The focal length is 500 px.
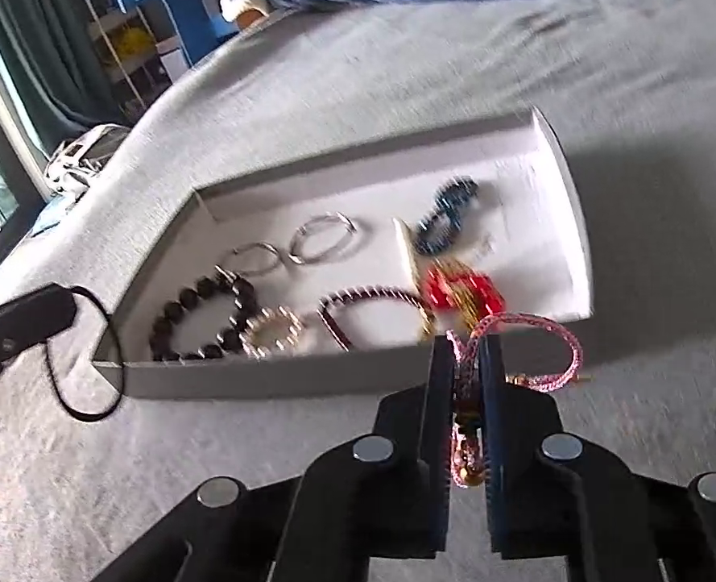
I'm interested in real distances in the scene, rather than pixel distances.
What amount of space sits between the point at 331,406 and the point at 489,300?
95mm

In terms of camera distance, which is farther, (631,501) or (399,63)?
(399,63)

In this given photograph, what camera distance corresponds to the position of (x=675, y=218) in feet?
0.793

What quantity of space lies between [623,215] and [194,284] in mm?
303

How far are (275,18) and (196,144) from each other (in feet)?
1.636

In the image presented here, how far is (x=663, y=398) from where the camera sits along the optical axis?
0.177m

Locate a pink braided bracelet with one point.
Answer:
(540,330)

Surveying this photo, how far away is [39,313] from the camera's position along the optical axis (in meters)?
0.178

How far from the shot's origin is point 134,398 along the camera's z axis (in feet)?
0.985

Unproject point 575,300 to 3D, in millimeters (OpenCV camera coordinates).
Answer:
(106, 6, 228)

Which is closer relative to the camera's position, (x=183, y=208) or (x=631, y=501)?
(x=631, y=501)

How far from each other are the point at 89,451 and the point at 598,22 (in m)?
0.679

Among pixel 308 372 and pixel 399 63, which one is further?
pixel 399 63

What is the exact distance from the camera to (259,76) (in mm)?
731

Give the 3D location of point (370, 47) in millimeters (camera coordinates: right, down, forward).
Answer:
(7, -352, 667)

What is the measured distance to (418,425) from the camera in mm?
86

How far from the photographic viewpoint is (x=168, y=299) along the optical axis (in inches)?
14.18

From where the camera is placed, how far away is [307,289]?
31.4cm
